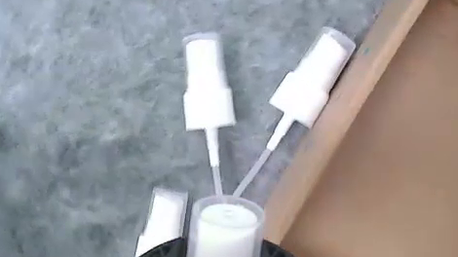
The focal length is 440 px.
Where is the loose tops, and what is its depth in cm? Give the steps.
Location: (209, 94)
Edges: (199, 33), (216, 168)
Size in the image = √((216 − 199)² + (168 − 33)²) = 136 px
True size ≈ 7.1 cm
Depth = focal length × true size / size in the image = 440 × 7.1 / 136 = 23.0 cm
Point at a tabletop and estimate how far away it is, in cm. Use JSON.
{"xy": [39, 94], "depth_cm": 23.4}
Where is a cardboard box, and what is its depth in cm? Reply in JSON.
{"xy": [428, 172], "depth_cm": 23.9}
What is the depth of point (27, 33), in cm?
23.0
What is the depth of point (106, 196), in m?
0.240
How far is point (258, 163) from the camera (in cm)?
24.0
